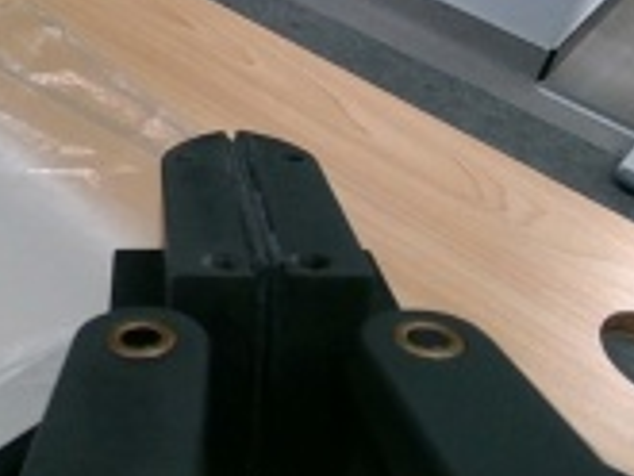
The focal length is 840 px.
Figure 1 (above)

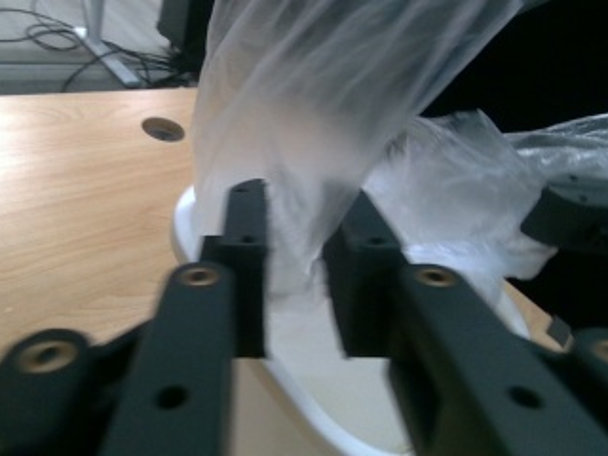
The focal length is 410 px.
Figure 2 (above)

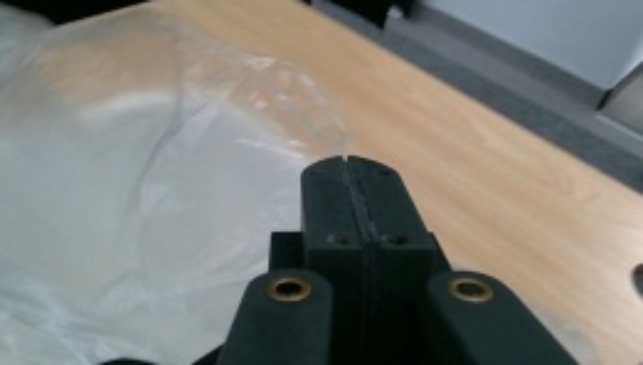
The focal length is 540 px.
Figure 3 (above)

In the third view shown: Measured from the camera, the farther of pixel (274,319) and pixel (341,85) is pixel (341,85).
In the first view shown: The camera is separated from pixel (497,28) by one hundred eighty-two centimetres.
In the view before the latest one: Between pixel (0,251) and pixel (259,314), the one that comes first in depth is pixel (259,314).
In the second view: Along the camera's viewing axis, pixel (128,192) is thirty-six centimetres out.
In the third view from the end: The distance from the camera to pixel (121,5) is fifty-two centimetres.
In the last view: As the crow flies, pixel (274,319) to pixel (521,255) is thirty-five centimetres.
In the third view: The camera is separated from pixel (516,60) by one hundred eighty-one centimetres.
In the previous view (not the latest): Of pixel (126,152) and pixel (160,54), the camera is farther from pixel (160,54).
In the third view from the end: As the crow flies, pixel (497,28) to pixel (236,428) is one hundred eighty-four centimetres.
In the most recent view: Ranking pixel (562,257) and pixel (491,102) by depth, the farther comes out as pixel (491,102).
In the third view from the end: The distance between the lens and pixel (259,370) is eight centimetres.
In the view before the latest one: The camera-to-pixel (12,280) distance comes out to twenty-six centimetres.
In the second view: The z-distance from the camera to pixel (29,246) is twenty-eight centimetres.
